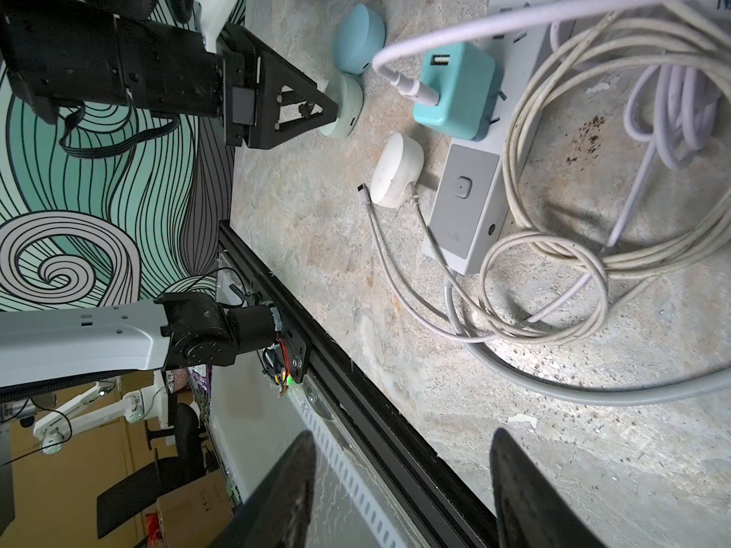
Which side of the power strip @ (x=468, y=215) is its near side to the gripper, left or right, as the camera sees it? left
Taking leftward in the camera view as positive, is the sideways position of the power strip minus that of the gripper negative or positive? negative
